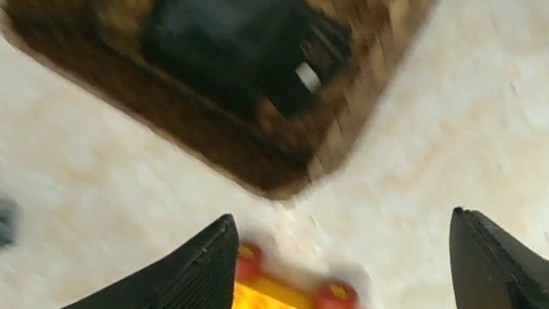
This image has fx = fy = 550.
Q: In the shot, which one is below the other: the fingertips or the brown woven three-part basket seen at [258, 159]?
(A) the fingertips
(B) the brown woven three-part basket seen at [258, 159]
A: A
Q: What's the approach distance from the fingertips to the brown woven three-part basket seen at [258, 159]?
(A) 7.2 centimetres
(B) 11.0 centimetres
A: B
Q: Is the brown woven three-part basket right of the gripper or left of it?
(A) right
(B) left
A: B
